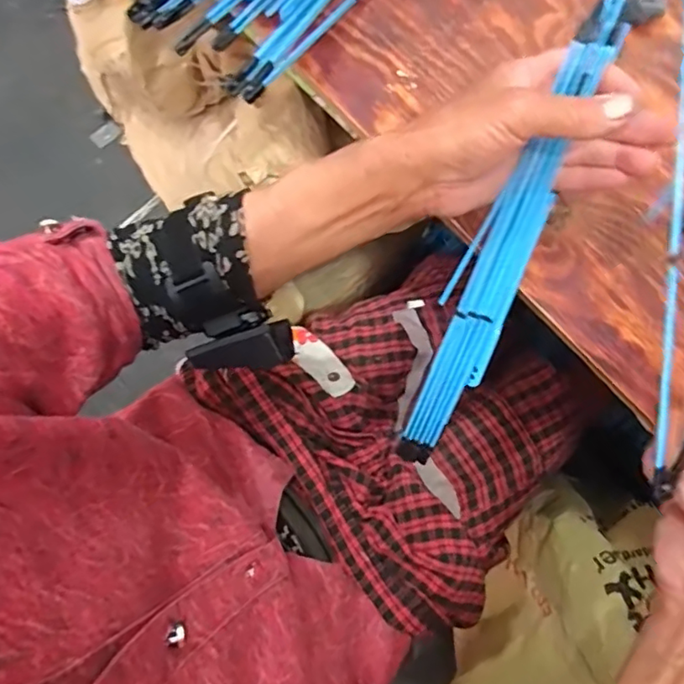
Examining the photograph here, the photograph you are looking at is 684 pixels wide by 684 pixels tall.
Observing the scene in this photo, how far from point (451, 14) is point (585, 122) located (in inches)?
8.55

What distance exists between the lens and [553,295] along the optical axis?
384 millimetres

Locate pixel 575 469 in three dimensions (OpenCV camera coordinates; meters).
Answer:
(0.438, 0.240, 1.027)

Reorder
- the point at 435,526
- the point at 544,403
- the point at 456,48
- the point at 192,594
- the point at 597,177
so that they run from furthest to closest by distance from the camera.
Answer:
the point at 544,403 → the point at 435,526 → the point at 456,48 → the point at 597,177 → the point at 192,594

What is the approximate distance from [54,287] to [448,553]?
386 millimetres

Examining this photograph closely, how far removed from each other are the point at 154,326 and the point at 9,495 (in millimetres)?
144

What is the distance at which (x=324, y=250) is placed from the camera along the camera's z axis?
0.36 metres

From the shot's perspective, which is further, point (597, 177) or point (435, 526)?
point (435, 526)

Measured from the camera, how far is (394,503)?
54.8cm

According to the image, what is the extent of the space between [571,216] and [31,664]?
0.38 m

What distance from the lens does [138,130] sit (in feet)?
4.41

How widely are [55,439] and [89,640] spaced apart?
0.09 metres

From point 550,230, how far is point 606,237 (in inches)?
1.62

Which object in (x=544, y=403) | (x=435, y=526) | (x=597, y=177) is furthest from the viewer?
(x=544, y=403)

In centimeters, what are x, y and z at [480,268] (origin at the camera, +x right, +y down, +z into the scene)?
(9.2, -4.8, 36.5)

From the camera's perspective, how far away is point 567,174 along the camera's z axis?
337mm

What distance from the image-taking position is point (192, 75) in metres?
0.85

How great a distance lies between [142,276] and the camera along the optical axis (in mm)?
357

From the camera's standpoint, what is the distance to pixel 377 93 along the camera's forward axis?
17.00 inches

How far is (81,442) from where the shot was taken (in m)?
0.29

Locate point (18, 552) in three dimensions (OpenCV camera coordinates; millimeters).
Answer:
(-126, 83, 235)

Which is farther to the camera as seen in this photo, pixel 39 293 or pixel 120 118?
pixel 120 118

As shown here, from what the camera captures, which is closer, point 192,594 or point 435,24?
point 192,594
